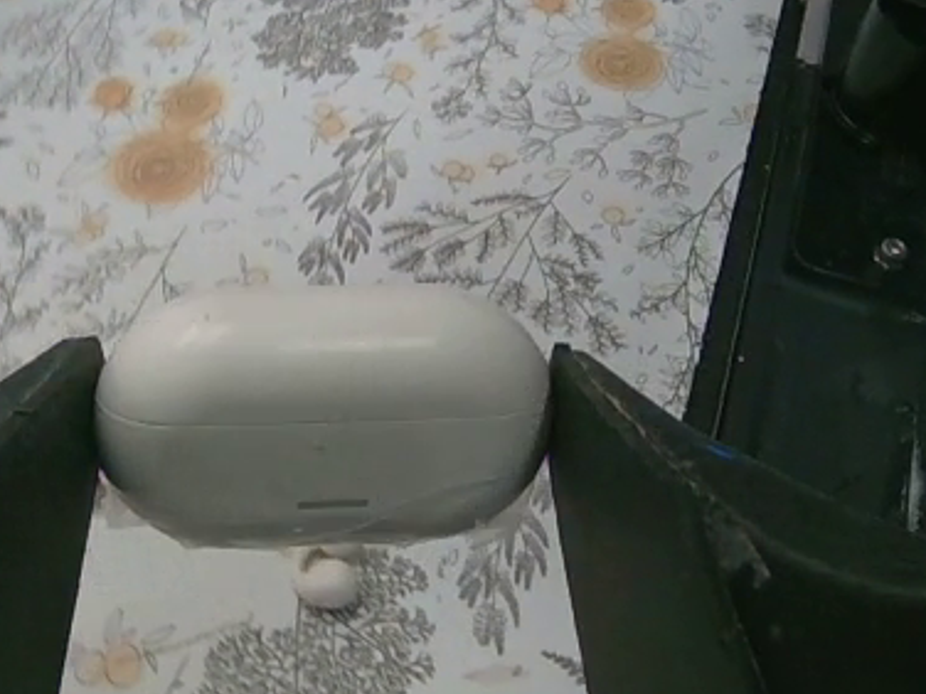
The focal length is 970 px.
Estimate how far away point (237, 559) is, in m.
0.314
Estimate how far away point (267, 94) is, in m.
0.453
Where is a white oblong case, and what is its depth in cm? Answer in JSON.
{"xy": [321, 419], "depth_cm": 13.1}
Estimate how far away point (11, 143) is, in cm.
43.9
